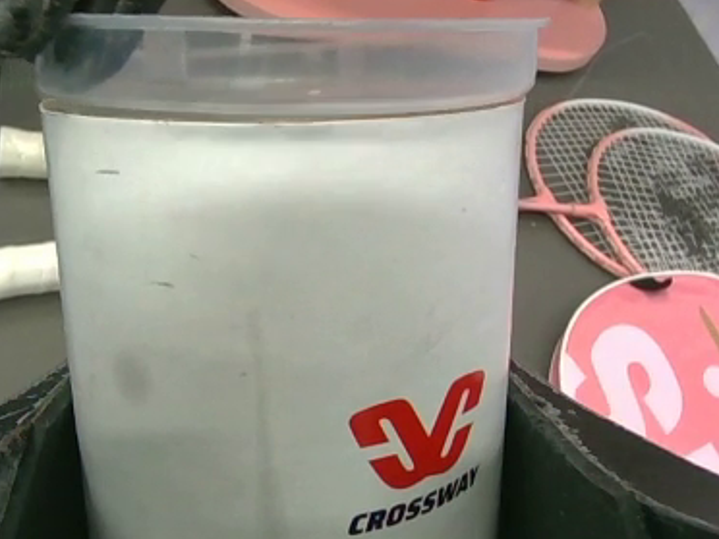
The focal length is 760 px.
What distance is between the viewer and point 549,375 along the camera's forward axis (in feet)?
1.62

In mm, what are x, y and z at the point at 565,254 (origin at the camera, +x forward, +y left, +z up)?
(566, -151, 12)

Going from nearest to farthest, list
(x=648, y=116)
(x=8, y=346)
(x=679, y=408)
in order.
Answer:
1. (x=8, y=346)
2. (x=679, y=408)
3. (x=648, y=116)

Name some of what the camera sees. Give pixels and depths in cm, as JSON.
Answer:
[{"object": "tube", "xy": [8, 275], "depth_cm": 37.8}]

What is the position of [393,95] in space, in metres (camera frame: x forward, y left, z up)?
(0.074, -0.003, 0.017)

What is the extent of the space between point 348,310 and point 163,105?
0.03 metres

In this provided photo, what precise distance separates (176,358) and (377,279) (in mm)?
23

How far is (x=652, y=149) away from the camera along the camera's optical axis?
0.66 metres

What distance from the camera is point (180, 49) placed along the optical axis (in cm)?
7.0

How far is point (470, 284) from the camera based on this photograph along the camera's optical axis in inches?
3.45

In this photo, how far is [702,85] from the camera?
2.571 feet

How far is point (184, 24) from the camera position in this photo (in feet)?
0.23

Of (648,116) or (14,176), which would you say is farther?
(648,116)

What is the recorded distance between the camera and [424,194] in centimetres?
7.9

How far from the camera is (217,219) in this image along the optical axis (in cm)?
7.4

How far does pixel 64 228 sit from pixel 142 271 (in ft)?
0.05

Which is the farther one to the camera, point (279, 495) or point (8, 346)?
point (8, 346)

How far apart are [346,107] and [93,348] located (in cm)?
4.1
